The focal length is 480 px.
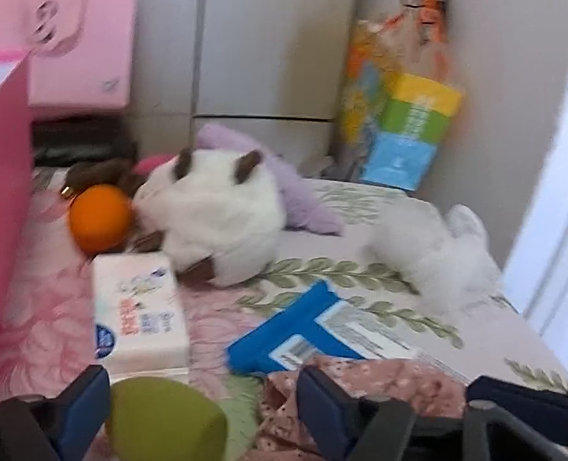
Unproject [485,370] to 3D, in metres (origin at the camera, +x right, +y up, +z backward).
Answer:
(0.122, -0.079, -0.258)

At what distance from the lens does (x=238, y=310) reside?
264mm

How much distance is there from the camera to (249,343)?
0.716ft

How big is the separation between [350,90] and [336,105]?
0.900 ft

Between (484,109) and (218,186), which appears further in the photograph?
(484,109)

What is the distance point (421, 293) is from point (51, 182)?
0.954 ft

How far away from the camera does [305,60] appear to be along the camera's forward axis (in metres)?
1.066

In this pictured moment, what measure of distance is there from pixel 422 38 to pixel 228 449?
0.749m

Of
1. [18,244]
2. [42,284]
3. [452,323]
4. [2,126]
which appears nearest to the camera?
[2,126]

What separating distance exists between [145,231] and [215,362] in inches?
3.60

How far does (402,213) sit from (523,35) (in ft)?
1.467

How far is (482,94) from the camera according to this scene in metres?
0.659

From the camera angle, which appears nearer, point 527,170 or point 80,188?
point 80,188

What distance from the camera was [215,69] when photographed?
1.004 metres

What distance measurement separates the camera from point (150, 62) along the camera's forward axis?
0.945 m

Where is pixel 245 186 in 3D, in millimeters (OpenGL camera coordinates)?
(-20, 23, -254)

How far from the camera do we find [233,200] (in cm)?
24.9

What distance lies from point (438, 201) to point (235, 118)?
525 mm

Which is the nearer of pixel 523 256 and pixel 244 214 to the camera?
pixel 244 214

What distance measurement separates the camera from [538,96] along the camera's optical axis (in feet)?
1.810

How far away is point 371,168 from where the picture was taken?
774 mm

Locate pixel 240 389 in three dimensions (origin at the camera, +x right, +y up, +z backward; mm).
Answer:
(-19, -74, -214)

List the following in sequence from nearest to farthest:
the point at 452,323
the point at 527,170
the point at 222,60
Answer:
the point at 452,323, the point at 527,170, the point at 222,60
